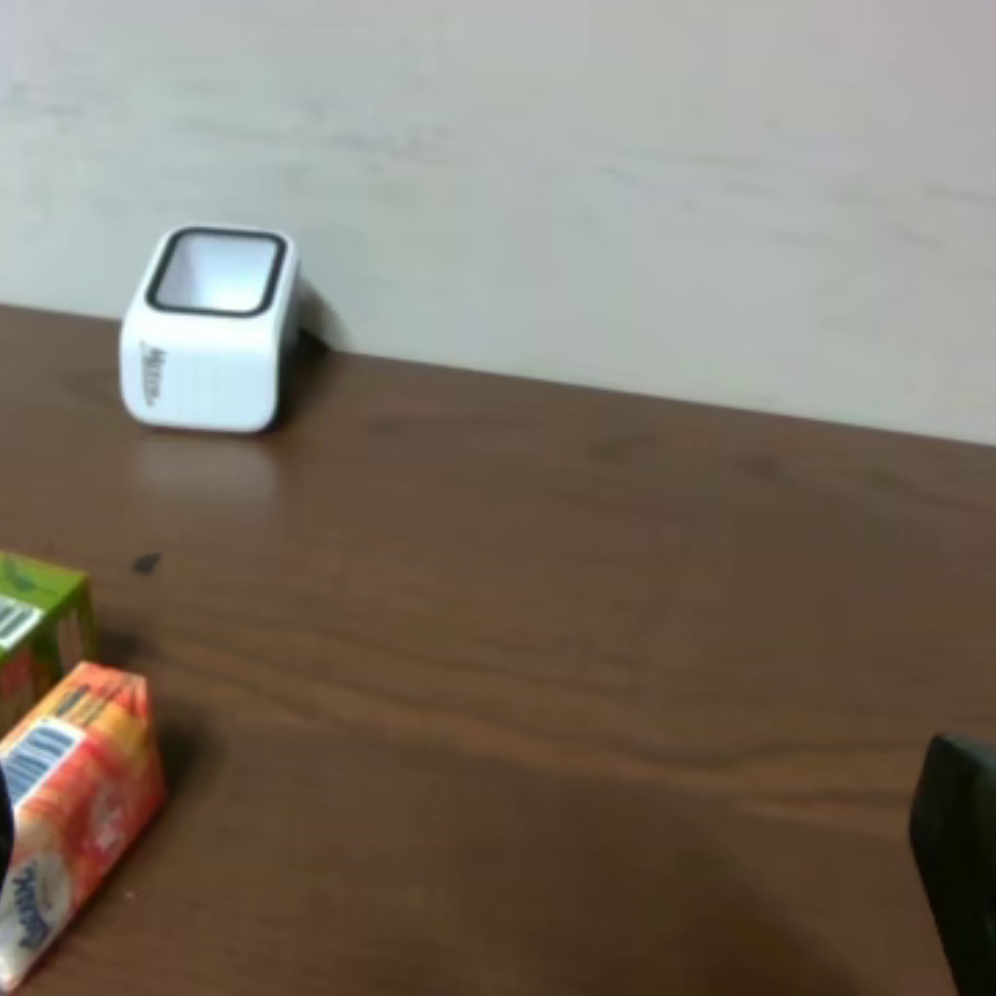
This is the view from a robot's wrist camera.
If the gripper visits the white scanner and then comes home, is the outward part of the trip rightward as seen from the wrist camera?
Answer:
no
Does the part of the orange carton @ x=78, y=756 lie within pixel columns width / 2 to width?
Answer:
no
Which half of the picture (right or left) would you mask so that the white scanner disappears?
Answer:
left
